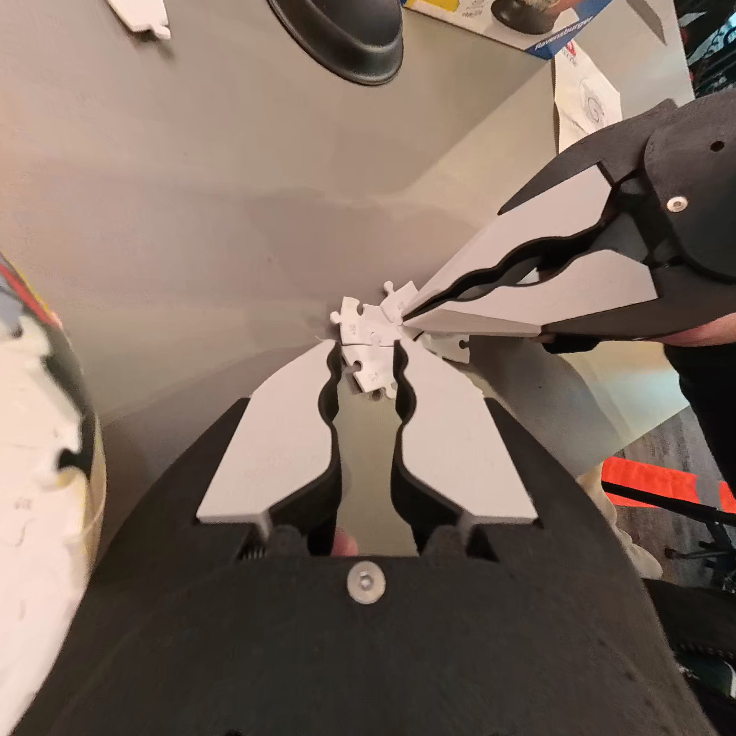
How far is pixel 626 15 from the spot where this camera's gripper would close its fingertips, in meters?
0.68

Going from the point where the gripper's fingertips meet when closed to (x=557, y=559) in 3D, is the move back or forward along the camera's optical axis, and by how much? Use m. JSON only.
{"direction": "back", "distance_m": 0.087}

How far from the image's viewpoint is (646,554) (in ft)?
1.04

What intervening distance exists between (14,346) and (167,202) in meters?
0.10

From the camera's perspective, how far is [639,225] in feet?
0.44

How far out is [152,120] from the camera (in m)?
0.12

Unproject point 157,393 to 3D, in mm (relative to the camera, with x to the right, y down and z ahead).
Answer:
(-76, 9, 112)

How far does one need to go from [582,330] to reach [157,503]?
0.499 feet

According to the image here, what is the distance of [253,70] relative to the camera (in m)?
0.14

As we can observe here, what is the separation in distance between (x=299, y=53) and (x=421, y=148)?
8.2 cm

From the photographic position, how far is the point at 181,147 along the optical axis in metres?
0.13

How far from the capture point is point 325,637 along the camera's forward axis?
4.3cm

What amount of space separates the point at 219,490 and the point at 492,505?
0.191 ft

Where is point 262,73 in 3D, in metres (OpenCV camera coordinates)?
(-0.050, -0.141, 0.147)

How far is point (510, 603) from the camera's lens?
0.05m

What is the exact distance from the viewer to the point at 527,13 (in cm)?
23.8

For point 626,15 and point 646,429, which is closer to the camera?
point 646,429

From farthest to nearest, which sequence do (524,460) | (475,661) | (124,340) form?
(124,340) > (524,460) > (475,661)

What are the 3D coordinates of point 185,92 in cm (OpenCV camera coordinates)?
(-7.6, -11.5, 12.9)

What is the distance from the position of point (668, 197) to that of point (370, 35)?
0.17 m

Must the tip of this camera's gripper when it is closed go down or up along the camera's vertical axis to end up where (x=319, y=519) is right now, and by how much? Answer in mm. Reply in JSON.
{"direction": "down", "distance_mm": 47}

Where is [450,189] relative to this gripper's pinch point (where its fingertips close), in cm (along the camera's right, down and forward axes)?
(5.5, -10.9, 6.3)

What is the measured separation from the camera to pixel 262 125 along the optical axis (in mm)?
144

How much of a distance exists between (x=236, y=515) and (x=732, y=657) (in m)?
0.27

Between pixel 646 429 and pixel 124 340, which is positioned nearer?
pixel 124 340

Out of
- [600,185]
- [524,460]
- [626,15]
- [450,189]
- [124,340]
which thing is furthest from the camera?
[626,15]

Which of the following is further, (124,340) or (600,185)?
(600,185)
